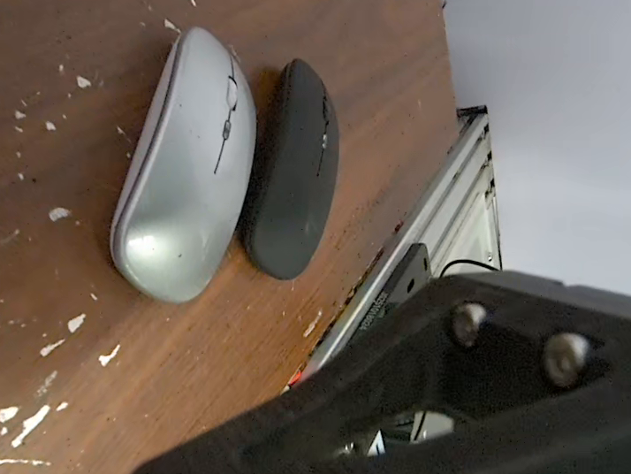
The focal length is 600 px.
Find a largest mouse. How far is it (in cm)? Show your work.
Location: (190, 172)
Edges: (151, 295), (228, 51)
Size in the image = sqrt((228 - 151)**2 + (295 - 51)**2) = 256 px
Real size ~ 10.3 cm
Distance from the camera = focal length * real size / size in the image = 600 * 10.3 / 256 = 24.1 cm
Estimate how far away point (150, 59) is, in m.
0.245
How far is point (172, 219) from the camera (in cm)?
23.4
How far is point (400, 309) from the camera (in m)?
0.105
